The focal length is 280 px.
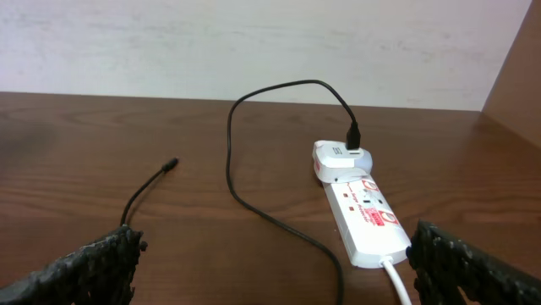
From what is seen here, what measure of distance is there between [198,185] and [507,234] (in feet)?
1.25

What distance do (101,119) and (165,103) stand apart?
0.12 m

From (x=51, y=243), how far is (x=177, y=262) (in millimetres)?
133

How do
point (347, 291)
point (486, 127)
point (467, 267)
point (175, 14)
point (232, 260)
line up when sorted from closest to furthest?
point (467, 267)
point (347, 291)
point (232, 260)
point (175, 14)
point (486, 127)

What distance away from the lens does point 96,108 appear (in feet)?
1.78

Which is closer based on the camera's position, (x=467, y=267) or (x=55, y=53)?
(x=467, y=267)

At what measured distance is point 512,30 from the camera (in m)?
0.56

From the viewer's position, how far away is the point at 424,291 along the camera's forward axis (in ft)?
0.27

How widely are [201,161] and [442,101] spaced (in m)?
0.56

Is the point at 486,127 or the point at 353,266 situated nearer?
the point at 353,266

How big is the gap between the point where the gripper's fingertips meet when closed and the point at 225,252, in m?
0.20

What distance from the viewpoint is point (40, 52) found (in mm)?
532

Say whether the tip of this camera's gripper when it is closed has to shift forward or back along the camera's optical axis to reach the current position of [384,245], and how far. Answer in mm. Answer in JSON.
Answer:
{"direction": "forward", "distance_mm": 173}

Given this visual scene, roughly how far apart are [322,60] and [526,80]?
405mm

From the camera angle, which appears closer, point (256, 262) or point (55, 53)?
point (256, 262)

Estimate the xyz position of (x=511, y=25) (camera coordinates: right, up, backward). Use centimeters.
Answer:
(49.4, 25.4, -55.2)

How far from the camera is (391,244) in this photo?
26.9 centimetres

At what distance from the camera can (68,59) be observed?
542mm

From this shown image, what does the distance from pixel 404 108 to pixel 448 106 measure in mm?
111

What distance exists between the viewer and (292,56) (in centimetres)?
56.0

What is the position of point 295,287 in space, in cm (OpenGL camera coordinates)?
(2.5, -12.4, -24.9)

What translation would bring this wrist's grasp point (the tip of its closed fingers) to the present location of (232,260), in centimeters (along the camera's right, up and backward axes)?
(-3.4, -7.3, -17.6)

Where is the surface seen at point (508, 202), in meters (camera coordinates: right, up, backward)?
(0.327, -0.069, -0.369)

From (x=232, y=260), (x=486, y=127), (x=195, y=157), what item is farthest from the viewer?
(x=486, y=127)

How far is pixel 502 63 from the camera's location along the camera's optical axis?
0.59 meters

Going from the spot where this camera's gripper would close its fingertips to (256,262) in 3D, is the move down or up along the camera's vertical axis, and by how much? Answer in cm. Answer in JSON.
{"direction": "down", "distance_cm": 7.5}

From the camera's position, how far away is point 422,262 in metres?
0.08
